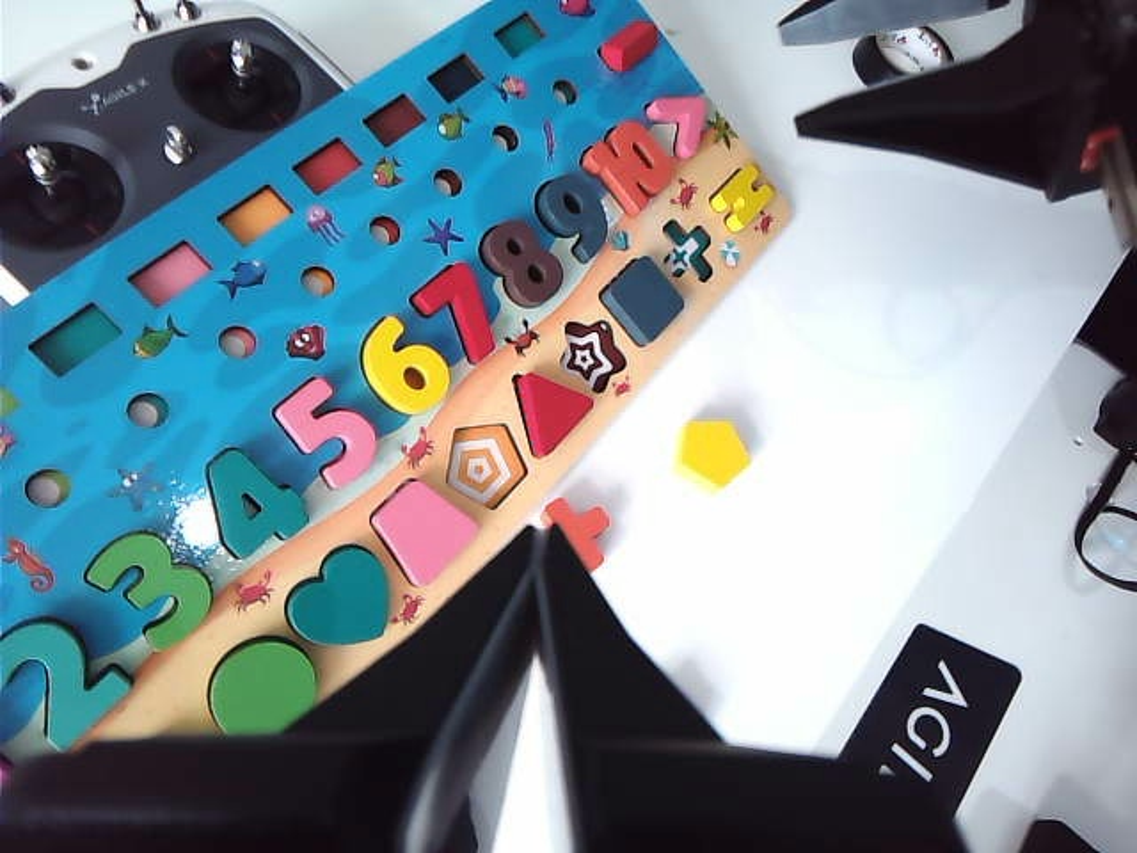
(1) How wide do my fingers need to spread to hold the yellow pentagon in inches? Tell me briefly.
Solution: Just about 1.3 in.
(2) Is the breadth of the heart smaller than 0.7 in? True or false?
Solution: false
